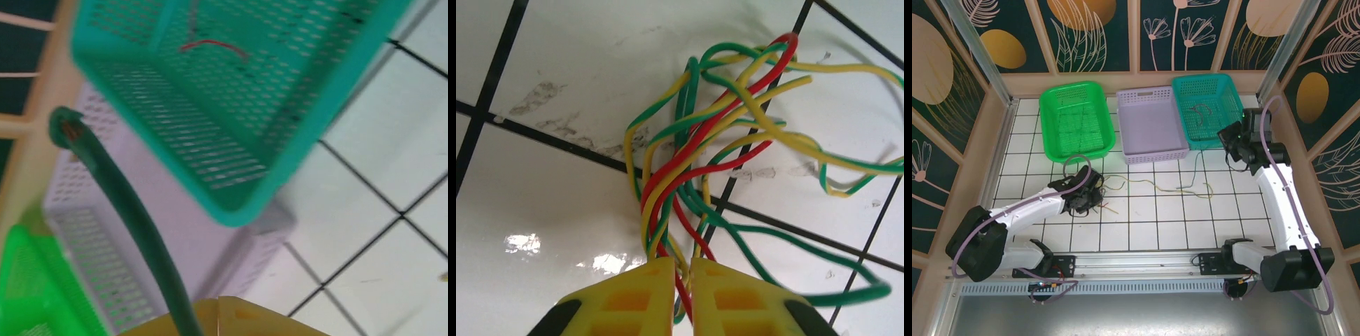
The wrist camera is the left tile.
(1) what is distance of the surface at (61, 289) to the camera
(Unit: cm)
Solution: 47.1
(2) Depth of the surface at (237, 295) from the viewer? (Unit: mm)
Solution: 349
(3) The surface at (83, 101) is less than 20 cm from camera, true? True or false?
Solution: False
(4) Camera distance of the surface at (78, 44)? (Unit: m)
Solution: 0.432
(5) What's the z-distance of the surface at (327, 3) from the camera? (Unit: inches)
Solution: 13.2
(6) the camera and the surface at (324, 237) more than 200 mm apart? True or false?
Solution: True
